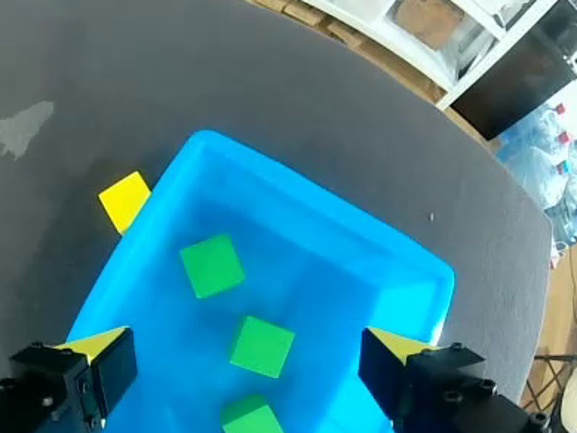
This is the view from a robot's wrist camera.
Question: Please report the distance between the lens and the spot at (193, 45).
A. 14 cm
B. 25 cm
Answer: B

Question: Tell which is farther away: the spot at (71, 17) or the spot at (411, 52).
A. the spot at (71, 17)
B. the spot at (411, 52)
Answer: B

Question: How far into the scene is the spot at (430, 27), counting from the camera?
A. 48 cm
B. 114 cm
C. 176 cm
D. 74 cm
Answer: B

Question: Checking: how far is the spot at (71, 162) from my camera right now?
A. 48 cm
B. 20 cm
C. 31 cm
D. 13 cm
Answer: B

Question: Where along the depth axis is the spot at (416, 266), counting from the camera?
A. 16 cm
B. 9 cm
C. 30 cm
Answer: A

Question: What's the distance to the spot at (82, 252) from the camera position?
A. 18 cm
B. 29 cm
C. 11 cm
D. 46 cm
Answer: A

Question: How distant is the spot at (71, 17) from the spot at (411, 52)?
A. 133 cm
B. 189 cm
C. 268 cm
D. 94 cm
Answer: A

